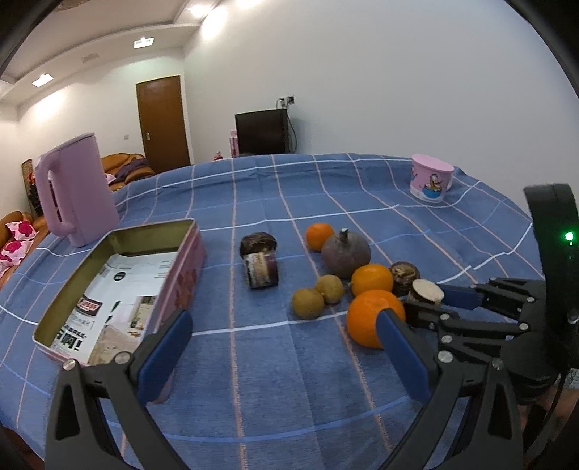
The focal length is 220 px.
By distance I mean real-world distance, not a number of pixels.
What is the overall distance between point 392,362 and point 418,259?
0.193 metres

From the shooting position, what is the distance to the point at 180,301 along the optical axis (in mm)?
176

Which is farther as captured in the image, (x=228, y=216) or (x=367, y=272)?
(x=228, y=216)

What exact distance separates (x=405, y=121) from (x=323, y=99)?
0.616 metres

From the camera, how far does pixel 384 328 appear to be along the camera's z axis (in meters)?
0.097

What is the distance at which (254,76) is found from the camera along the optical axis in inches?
65.18

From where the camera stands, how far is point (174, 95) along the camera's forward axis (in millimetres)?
3095

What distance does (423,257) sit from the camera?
0.771 feet

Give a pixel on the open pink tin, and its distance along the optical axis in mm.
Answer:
(180, 274), 183 mm

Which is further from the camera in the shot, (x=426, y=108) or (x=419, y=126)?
(x=419, y=126)

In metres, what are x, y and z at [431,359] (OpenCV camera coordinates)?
(0.055, 0.041, 0.060)

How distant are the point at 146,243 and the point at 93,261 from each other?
0.271 ft

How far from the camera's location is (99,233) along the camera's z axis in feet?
1.091

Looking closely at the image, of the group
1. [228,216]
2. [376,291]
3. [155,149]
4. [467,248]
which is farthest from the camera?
[155,149]

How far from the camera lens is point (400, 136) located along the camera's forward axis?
96.6cm

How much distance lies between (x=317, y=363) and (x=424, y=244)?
8.51 inches

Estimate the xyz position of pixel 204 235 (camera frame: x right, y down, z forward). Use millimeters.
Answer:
(-115, -17, 307)

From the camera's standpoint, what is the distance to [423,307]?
140 mm
